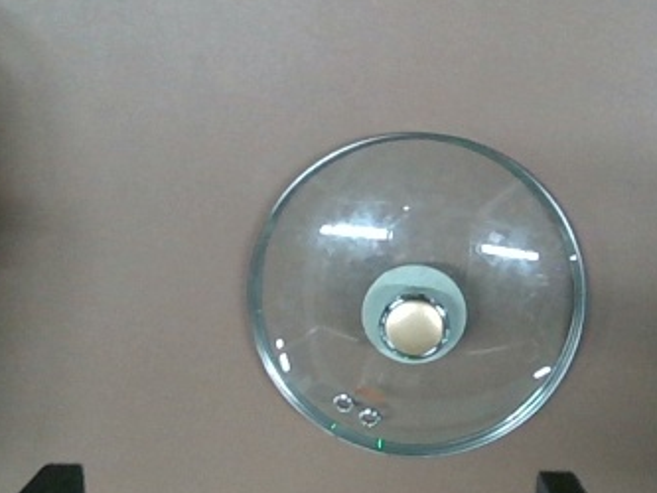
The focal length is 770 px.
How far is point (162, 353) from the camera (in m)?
0.574
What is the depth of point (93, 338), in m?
0.575
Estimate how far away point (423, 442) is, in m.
0.572
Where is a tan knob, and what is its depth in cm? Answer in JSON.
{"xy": [413, 322], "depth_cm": 48.8}
